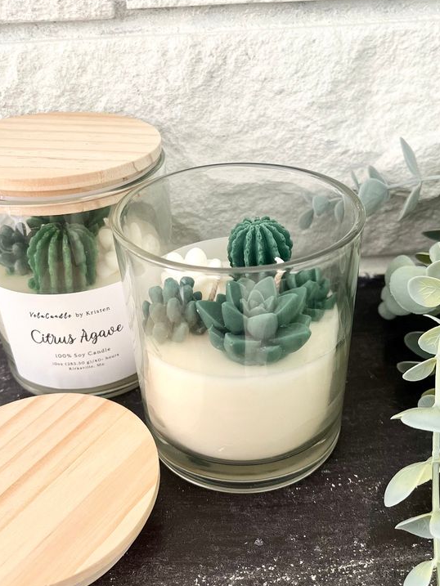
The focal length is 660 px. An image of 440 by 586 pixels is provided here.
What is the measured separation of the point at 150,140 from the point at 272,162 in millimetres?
132

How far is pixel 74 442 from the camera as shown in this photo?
1.22 ft

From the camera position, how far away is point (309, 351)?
0.35 metres

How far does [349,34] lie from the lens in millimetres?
462

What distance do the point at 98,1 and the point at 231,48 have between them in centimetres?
10

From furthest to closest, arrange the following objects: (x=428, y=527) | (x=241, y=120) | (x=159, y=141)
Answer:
(x=241, y=120)
(x=159, y=141)
(x=428, y=527)

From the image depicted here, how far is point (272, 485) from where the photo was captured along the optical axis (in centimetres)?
38

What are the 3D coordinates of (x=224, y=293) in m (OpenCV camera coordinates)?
(0.00, 0.00, 0.34)

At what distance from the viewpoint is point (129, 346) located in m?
0.44

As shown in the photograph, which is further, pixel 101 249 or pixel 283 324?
pixel 101 249

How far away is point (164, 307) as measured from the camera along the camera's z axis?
346 millimetres

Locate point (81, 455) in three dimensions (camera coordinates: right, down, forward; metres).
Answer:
(-0.08, 0.09, 0.36)

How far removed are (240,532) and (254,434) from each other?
0.05 m

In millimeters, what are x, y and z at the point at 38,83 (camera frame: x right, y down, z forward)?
(-132, -152, 477)

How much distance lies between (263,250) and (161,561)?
170mm

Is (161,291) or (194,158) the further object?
(194,158)

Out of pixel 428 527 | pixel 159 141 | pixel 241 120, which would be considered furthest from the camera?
pixel 241 120

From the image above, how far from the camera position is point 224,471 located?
374mm

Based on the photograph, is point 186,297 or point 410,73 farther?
point 410,73

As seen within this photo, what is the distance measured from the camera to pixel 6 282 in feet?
1.38

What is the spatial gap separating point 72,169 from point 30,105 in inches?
5.6

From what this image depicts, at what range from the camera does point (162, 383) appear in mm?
367

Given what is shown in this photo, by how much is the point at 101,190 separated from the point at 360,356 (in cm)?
22
